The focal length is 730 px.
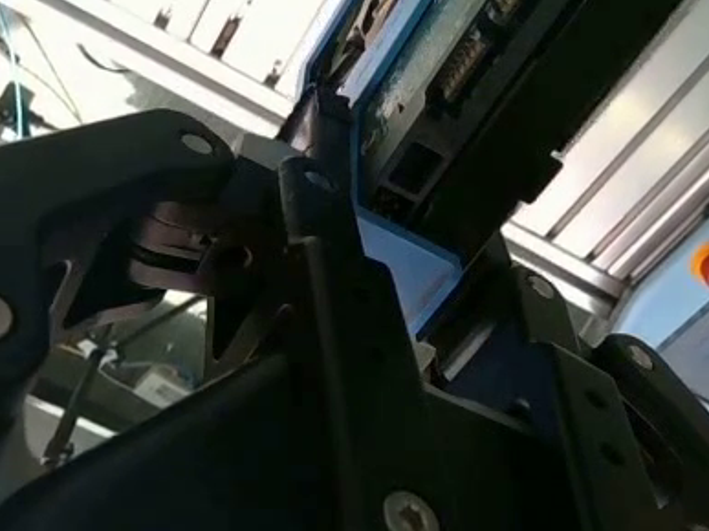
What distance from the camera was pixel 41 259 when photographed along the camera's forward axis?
0.253 ft

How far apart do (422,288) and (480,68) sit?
0.041 meters

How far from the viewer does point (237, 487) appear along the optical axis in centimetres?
7.0

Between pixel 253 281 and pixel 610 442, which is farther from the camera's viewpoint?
pixel 253 281

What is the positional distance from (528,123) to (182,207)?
0.059 meters

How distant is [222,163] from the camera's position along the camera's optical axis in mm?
108

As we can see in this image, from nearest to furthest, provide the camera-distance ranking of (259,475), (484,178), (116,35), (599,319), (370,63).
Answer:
1. (259,475)
2. (484,178)
3. (370,63)
4. (116,35)
5. (599,319)

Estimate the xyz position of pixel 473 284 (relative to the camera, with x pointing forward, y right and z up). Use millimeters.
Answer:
(135, 22, -3)

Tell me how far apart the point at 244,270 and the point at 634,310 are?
498 mm

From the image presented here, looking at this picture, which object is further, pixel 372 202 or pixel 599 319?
pixel 599 319

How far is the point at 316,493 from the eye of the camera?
0.070m

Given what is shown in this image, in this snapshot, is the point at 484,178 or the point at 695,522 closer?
the point at 695,522

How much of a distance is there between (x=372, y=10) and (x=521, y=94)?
8.7cm

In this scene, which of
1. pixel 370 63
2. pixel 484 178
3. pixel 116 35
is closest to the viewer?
pixel 484 178

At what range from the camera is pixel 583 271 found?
0.575 meters

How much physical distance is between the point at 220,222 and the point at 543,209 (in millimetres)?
461

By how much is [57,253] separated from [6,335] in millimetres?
20

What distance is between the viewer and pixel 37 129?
1.414 m

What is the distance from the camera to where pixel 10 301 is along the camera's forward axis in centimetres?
7.0

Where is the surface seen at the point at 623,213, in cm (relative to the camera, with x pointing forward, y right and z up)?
(54.3, 20.1, 3.9)

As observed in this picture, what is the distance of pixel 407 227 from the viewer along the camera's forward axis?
5.25 inches

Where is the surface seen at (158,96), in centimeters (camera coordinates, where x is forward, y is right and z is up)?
(137.6, -37.8, 32.7)

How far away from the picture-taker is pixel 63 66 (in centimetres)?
134.1
